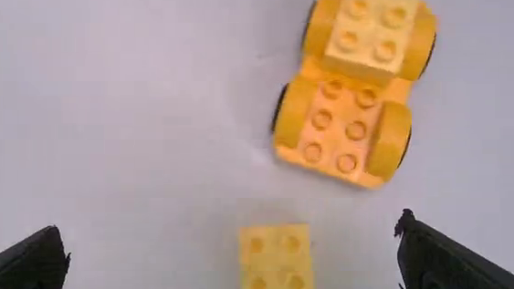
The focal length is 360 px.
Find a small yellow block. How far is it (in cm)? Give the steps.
Position in the image: (277, 279)
Edge pixels: (240, 278), (313, 275)
Size in pixels = sqrt((313 - 240)^2 + (278 - 275)^2) = 73 px
Physical size: about 3.1 cm
Distance = focal length * physical size / size in pixels = 360 * 3.1 / 73 = 15.3 cm
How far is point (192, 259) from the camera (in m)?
0.18
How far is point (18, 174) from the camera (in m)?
0.21
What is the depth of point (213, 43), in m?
0.21
